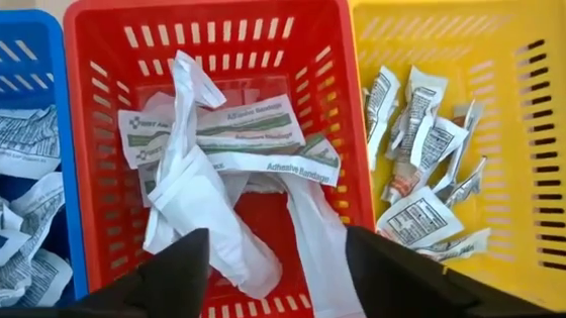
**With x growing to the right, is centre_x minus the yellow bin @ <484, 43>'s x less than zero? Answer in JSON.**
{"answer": "yes"}

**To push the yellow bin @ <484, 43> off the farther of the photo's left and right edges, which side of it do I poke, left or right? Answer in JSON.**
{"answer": "right"}

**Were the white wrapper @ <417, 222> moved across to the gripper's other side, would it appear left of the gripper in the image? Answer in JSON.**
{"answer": "yes"}

